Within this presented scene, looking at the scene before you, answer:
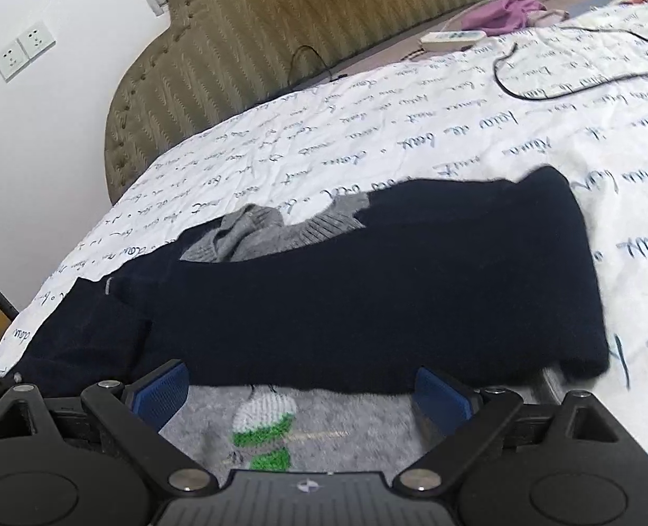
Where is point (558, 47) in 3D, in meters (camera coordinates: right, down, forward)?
(0.330, -0.301, 0.414)

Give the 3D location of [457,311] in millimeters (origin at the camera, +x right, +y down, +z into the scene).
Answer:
(59, 21, 166)

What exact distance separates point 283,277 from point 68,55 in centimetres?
100.8

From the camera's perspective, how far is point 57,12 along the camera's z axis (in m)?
0.706

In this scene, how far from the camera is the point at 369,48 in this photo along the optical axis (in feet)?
3.730

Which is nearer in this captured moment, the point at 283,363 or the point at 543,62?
the point at 283,363

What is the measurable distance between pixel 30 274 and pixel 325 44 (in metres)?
1.099

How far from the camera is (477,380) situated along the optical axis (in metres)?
0.143

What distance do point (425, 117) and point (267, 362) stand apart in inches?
12.35

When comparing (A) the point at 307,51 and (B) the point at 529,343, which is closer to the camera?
(B) the point at 529,343

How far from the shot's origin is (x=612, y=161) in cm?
21.3

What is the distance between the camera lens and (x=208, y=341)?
0.226 m

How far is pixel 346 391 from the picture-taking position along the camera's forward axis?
0.172 meters

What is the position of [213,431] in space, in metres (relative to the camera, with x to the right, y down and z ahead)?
(-0.057, 0.088, 0.186)

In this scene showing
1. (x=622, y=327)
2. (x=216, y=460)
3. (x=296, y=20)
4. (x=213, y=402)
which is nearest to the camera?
(x=622, y=327)

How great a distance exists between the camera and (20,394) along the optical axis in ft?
0.225

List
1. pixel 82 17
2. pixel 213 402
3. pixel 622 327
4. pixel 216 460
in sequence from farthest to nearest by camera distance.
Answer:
pixel 82 17 → pixel 213 402 → pixel 216 460 → pixel 622 327

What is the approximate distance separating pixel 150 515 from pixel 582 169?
0.945 ft

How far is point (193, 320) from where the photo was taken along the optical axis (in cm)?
24.4

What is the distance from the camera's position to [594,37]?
0.403 metres

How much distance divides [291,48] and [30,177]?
0.820m

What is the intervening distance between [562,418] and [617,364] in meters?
0.087

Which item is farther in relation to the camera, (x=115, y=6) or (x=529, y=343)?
(x=115, y=6)
